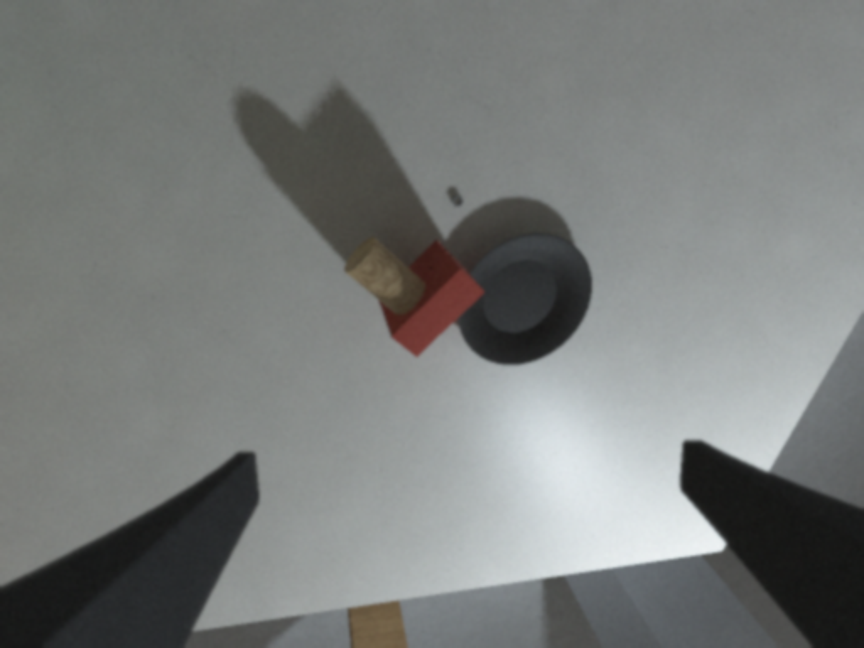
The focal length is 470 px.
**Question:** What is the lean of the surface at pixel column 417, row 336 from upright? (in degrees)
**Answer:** 90 deg

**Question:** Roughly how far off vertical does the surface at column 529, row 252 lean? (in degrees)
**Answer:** 62 deg

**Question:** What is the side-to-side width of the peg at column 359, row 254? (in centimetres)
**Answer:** 3.7cm

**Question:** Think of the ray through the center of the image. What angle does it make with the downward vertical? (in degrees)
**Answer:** 31 deg

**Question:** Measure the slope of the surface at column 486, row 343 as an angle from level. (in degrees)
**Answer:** 28 deg

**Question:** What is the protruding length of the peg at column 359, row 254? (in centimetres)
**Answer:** 5.9cm

